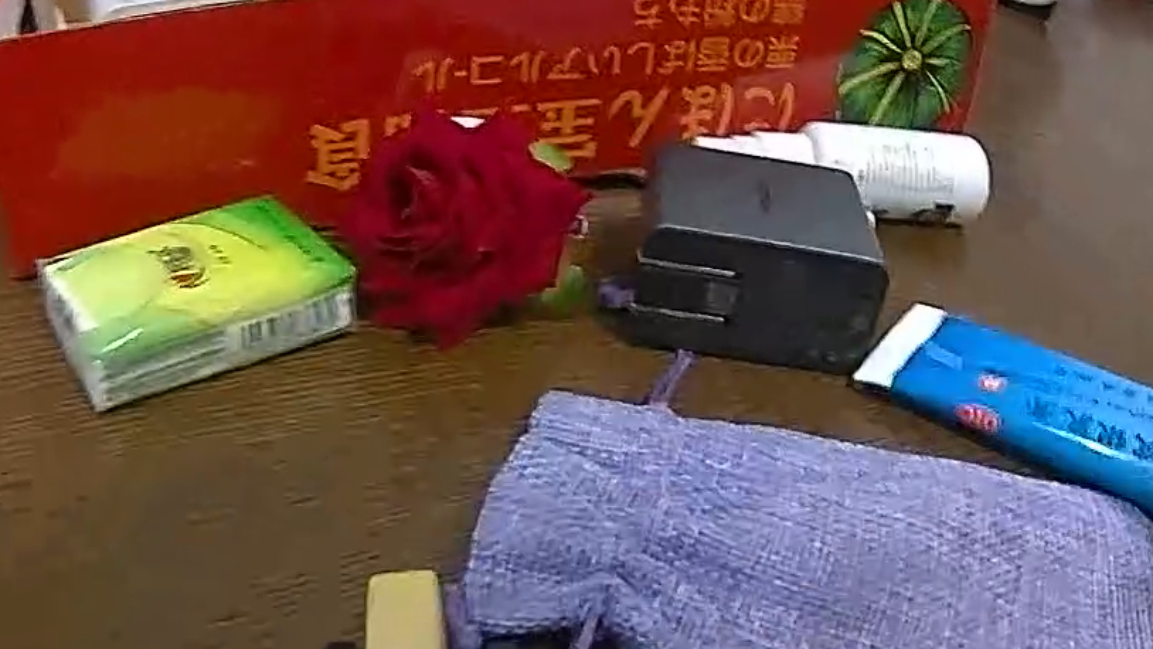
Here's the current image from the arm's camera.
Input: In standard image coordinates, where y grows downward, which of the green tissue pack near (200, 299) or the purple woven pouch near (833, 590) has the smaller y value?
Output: the green tissue pack
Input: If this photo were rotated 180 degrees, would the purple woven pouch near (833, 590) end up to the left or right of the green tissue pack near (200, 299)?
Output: left
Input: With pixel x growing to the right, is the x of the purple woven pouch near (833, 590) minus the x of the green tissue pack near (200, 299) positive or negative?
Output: positive
